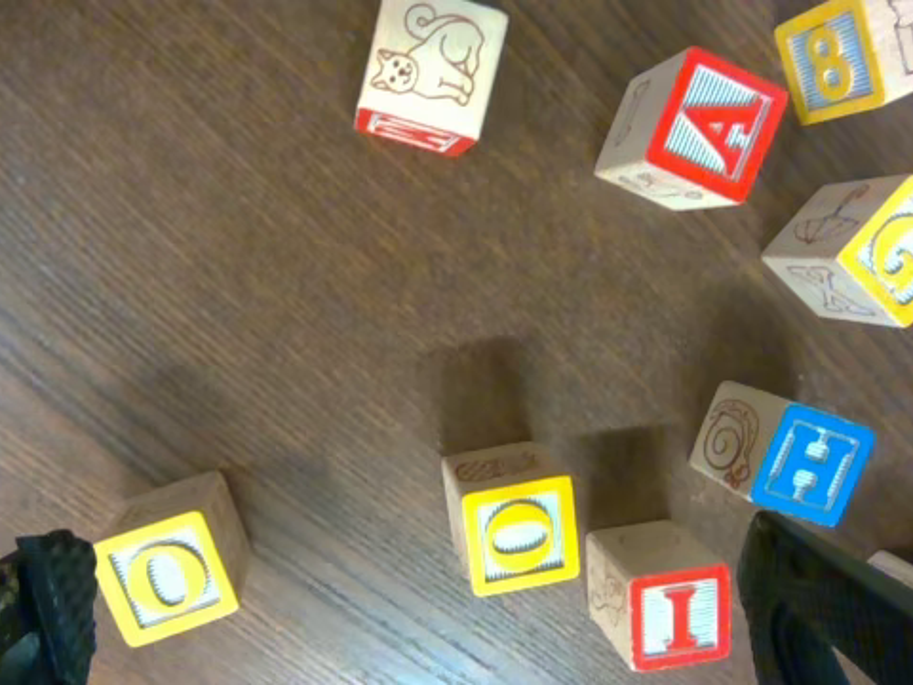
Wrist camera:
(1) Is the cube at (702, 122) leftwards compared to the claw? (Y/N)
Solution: N
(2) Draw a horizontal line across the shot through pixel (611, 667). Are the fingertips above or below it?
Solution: above
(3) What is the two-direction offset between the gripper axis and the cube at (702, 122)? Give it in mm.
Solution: right by 79 millimeters and up by 54 millimeters
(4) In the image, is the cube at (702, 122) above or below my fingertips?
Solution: above
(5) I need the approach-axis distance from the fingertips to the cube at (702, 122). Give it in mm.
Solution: 96 millimeters
